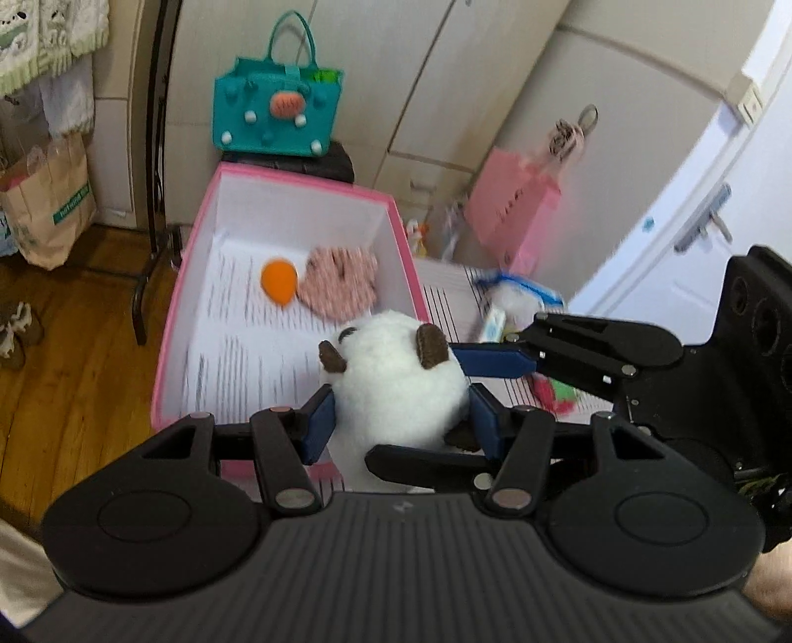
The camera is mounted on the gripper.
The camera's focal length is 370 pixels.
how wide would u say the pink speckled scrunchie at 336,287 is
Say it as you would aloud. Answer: Nine centimetres.
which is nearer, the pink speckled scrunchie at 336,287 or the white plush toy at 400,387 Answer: The white plush toy.
